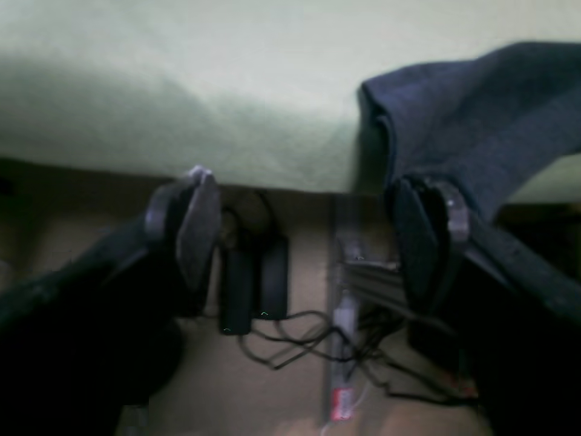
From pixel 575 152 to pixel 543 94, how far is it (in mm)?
33

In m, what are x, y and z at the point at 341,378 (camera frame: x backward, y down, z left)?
(-0.840, 0.417, -0.134)

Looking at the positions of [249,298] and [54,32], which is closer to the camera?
[54,32]

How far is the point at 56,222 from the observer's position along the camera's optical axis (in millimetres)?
730

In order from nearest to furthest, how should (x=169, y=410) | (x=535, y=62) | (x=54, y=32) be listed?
(x=54, y=32) → (x=535, y=62) → (x=169, y=410)

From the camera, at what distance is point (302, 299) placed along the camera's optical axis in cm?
85.4

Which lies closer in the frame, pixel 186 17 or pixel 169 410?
pixel 186 17

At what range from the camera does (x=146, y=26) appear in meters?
0.10

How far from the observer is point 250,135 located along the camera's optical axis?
11.3cm

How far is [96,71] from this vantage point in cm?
9.9

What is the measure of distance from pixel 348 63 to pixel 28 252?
83.5 centimetres

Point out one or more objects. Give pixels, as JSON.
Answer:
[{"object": "cuff", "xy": [461, 115]}]

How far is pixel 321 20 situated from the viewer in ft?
0.39

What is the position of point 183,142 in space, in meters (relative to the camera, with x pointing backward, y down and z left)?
(-0.112, -0.025, 0.035)

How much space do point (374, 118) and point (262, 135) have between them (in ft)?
0.13

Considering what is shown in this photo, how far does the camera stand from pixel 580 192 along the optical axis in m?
0.17

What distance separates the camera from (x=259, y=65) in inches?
4.33

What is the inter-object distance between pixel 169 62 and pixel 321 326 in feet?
2.72
